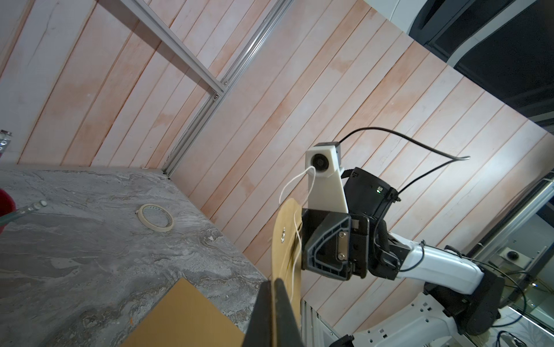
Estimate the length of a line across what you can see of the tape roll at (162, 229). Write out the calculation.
True span: about 9.5 cm
Opposite edges: (140, 207), (171, 229)
Span in the image = sqrt((171 - 140)^2 + (229 - 207)^2) = 38 px
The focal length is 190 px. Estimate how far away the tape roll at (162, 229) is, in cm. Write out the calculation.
Depth = focal length * true span / span in the image = 190 * 9.5 / 38 = 47.5 cm
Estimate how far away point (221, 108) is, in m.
0.767
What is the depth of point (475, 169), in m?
0.643
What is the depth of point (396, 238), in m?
0.316
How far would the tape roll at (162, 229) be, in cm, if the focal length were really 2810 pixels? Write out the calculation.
Depth = focal length * true span / span in the image = 2810 * 9.5 / 38 = 702.5 cm
